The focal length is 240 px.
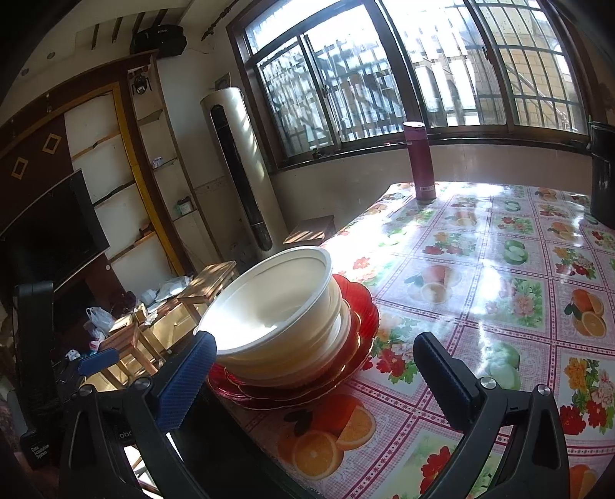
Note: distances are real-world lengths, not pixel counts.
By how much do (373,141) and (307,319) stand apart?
165.7 centimetres

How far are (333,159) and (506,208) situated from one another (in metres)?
1.415

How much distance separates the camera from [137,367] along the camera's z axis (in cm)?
112.7

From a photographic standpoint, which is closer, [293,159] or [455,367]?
[455,367]

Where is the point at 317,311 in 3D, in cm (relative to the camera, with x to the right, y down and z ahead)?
(0.3, 3.4, 16.8)

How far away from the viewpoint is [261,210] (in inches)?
76.06

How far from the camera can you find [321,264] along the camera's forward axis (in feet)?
0.745

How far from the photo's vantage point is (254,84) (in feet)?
5.549

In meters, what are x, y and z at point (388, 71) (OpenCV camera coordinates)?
(0.495, -1.275, 1.113)

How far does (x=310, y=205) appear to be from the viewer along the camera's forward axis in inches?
79.78

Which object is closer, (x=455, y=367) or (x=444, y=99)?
(x=455, y=367)

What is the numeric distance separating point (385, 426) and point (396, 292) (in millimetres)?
194

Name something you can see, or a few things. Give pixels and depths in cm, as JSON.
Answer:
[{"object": "maroon bottle", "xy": [421, 161], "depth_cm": 55.9}, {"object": "red plates", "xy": [357, 303], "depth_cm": 26.8}, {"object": "white bowls", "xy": [277, 306], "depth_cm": 27.5}, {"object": "counter", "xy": [499, 268], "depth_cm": 27.6}]

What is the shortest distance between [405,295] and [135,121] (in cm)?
222.6

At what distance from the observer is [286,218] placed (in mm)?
2290

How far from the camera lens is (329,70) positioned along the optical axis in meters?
1.340

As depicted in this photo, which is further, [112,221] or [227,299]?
[112,221]

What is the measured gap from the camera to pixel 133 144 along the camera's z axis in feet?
4.342
